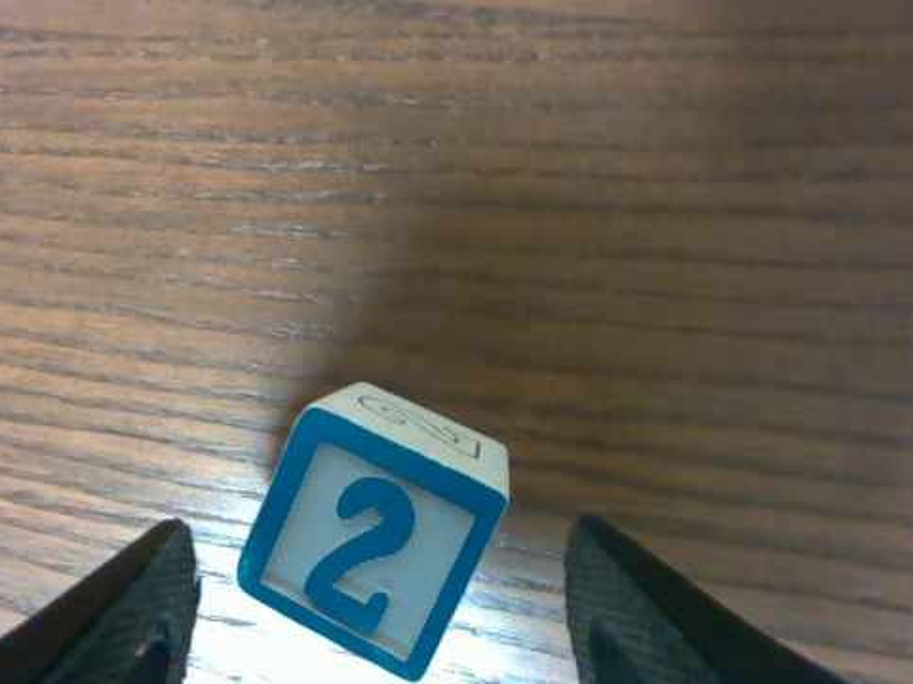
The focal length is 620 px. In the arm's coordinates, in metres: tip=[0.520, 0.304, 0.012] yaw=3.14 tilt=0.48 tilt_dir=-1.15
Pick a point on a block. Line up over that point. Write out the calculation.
Block: at (388, 491)
Where the gripper would land: (371, 565)
Offset right in the picture: about 0.005 m
Offset up in the picture: about 0.015 m
Picture right, in the arm's axes = (cos(yaw), sin(yaw)) = (cos(3.14), sin(3.14)) = (-1.000, 0.002)
Picture up, in the arm's axes = (-sin(yaw), cos(yaw)) = (-0.002, -1.000)
Move = offset right * picture right + offset up * picture up = 0.005 * (-1.000, 0.002) + 0.015 * (-0.002, -1.000) = (-0.005, -0.015) m
New position = tip + move = (0.520, 0.304) + (-0.005, -0.015) = (0.515, 0.289) m
Distance to move = sqrt((-0.005)^2 + (-0.015)^2) = 0.016 m
Lined up to begin with (within 0.02 m)? 0.016 < 0.02, so yes
